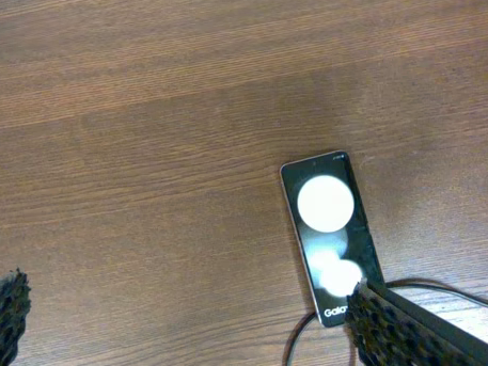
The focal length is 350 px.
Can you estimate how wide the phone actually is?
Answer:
2.8 in
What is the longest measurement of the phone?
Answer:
5.4 in
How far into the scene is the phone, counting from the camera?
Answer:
13.6 in
